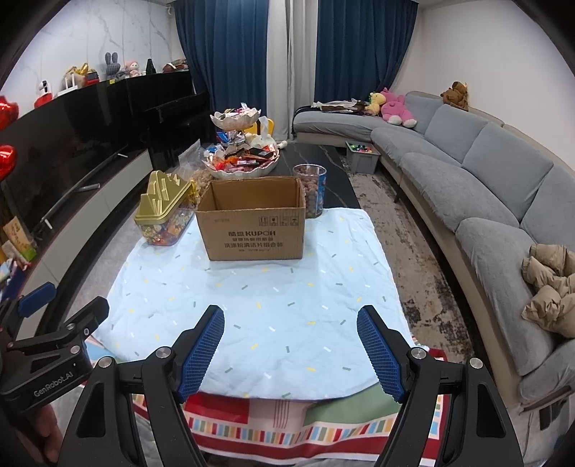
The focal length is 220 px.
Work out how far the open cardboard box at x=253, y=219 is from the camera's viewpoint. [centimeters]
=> 44.7 centimeters
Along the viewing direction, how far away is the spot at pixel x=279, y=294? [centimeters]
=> 46.4 centimeters
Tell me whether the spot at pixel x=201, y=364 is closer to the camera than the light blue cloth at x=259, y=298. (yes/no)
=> Yes
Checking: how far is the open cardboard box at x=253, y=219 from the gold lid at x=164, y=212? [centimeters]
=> 27.3 centimeters
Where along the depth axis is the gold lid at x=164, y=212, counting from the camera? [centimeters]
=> 51.6 centimeters
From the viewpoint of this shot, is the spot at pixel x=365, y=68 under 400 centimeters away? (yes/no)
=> Yes
